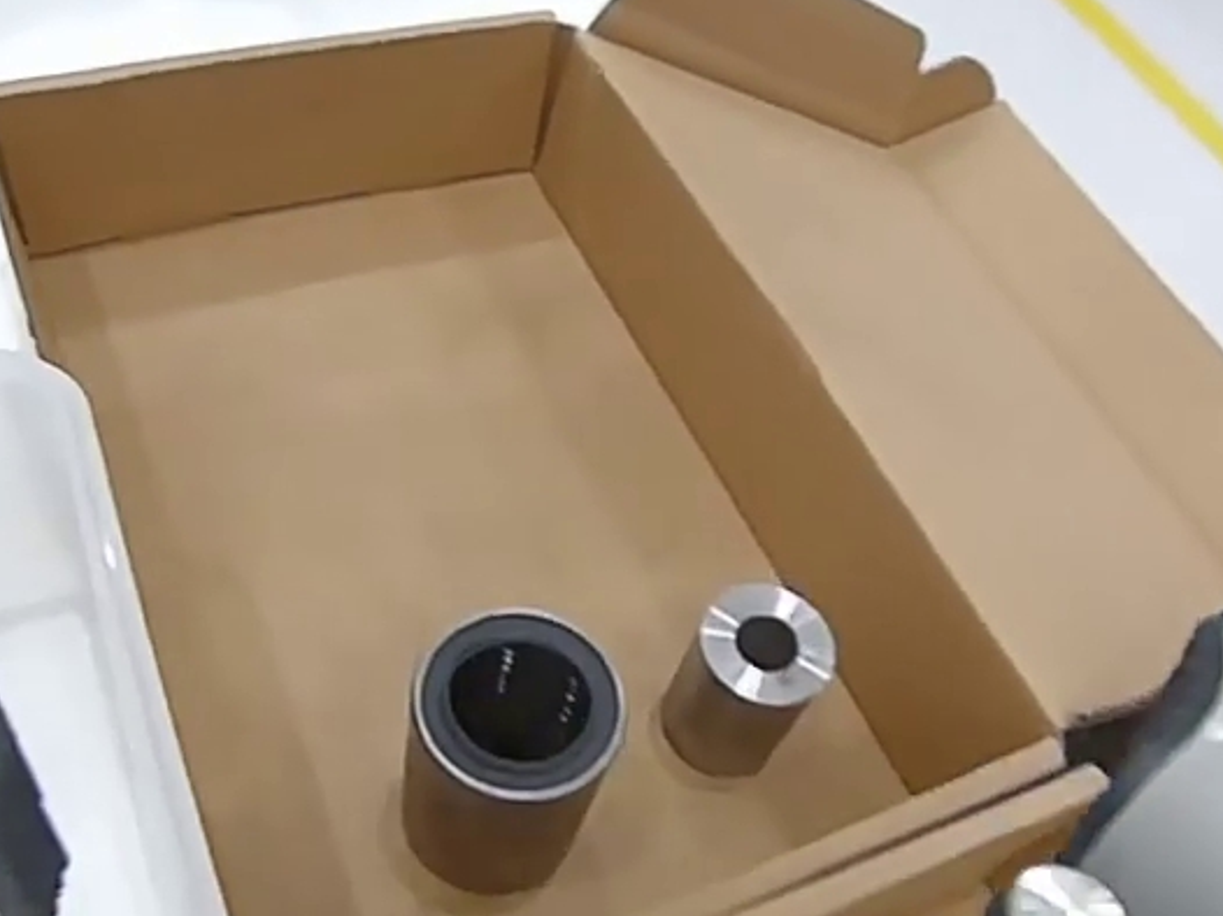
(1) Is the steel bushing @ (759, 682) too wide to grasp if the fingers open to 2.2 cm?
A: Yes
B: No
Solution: A
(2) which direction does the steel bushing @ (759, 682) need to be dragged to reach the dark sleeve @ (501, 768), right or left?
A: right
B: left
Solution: B
